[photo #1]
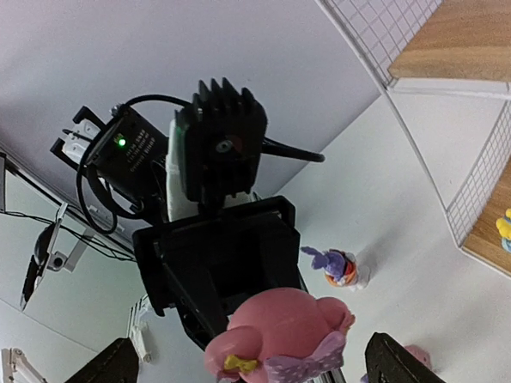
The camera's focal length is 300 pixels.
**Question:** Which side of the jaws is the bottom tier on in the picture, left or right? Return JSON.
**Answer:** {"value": "right"}

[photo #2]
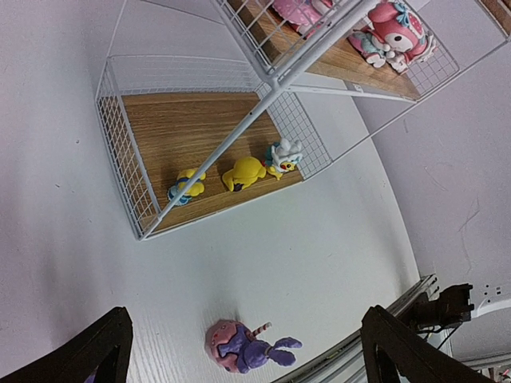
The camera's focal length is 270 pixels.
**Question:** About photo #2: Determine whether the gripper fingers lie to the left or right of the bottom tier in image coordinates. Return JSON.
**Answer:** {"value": "right"}

